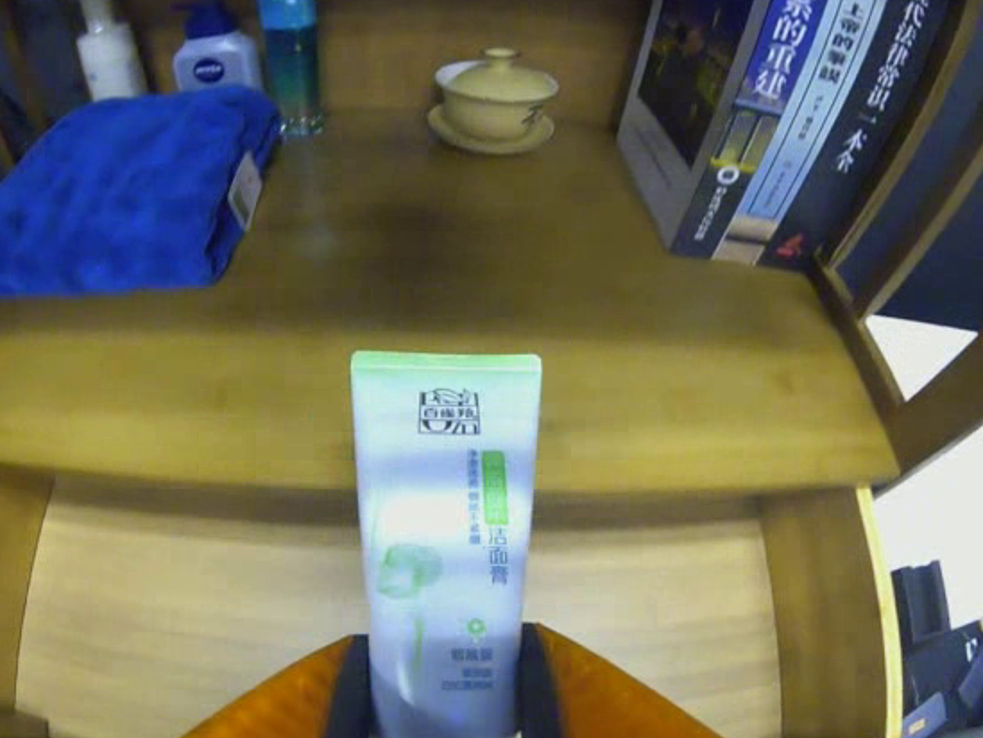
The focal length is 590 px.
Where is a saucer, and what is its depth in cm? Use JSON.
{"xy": [543, 126], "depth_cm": 41.5}
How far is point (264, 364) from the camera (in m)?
0.30
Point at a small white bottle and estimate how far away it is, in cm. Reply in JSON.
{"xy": [106, 45], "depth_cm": 32.3}
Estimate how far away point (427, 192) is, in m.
0.40
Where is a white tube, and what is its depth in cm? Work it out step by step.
Location: (448, 409)
Edges: (367, 590), (521, 590)
Size in pixels = 521 - 367 = 154 px
True size ≈ 3.5 cm
Distance = focal length · true size / size in pixels = 590 · 3.5 / 154 = 13.4 cm
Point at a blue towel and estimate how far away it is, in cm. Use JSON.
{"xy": [106, 215], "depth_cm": 28.9}
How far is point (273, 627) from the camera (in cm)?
33.3
